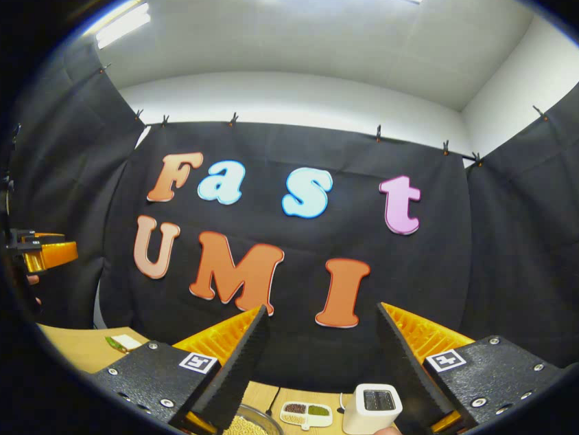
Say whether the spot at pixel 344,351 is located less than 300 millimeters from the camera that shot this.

no

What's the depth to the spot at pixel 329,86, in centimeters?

Somewhere near 216.1 centimeters.

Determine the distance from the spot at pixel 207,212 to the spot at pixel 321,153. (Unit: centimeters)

Just about 52.7 centimeters.

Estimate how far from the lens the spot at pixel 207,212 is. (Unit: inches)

Close to 30.8 inches.

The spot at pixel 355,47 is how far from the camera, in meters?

About 1.656 meters from the camera.

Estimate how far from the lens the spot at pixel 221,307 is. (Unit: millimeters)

695 millimeters, roughly.

